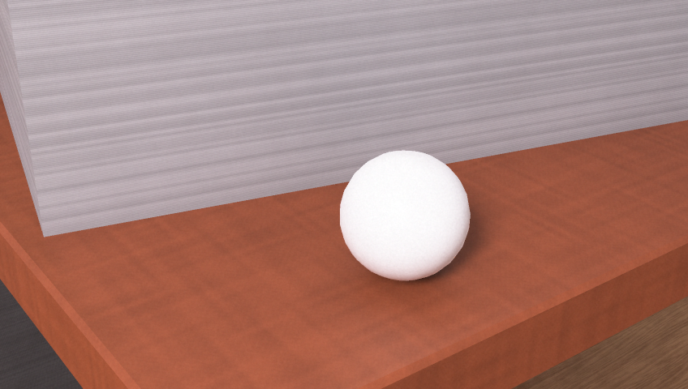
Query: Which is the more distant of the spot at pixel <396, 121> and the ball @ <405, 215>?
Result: the spot at pixel <396, 121>
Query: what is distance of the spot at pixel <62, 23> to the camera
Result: 30.4 cm
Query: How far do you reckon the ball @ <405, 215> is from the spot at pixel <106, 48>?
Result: 11.7 cm
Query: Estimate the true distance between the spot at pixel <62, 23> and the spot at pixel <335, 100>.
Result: 10.6 cm
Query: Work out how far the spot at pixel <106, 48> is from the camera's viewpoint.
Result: 31.4 cm
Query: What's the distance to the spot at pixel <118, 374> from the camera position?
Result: 26.7 cm
